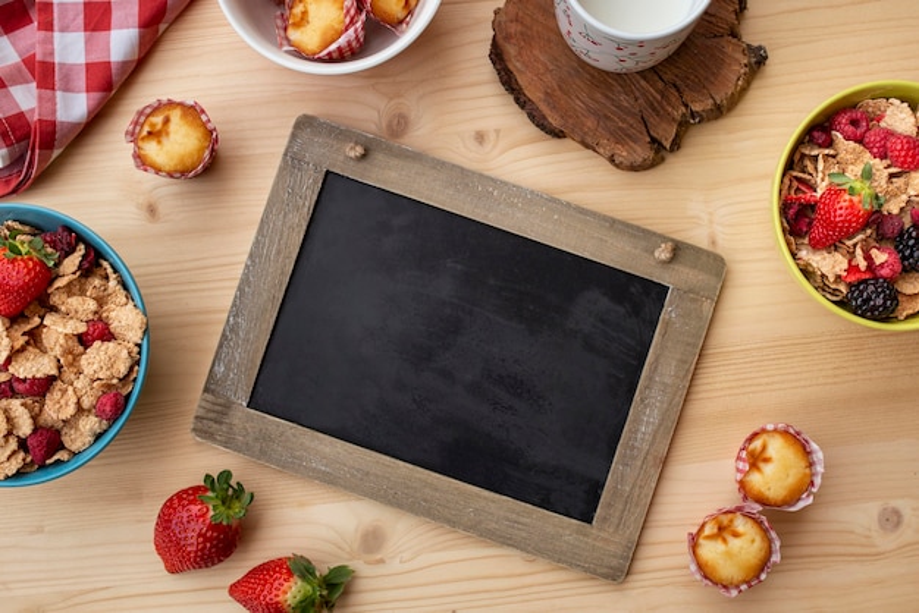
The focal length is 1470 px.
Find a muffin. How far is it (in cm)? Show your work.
Pixel: (172, 138)
Endpoints: (126, 131), (216, 147)
Span in pixels = √((216 − 126)² + (147 − 131)²) = 91 px
Real span ≈ 4.7 cm
Distance from the camera = focal length × real span ÷ span in pixels = 1470 × 4.7 ÷ 91 = 75.9 cm
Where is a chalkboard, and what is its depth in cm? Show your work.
Pixel: (461, 349)
Endpoints: (245, 270), (673, 424)
Span in pixels = √((673 − 245)² + (424 − 270)²) = 455 px
Real span ≈ 23.7 cm
Distance from the camera = focal length × real span ÷ span in pixels = 1470 × 23.7 ÷ 455 = 76.6 cm
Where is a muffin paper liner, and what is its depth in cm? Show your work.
Pixel: (767, 568)
Endpoints: (705, 584), (767, 519)
Span in pixels = √((767 − 705)² + (584 − 519)²) = 90 px
Real span ≈ 4.6 cm
Distance from the camera = focal length × real span ÷ span in pixels = 1470 × 4.6 ÷ 90 = 75.1 cm
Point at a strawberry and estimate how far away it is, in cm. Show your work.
Pixel: (201, 524)
Endpoints: (163, 565), (240, 483)
Span in pixels = √((240 − 163)² + (565 − 483)²) = 112 px
Real span ≈ 5.8 cm
Distance from the camera = focal length × real span ÷ span in pixels = 1470 × 5.8 ÷ 112 = 76.1 cm
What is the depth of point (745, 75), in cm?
75.4
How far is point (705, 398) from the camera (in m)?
0.78
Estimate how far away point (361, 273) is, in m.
0.77
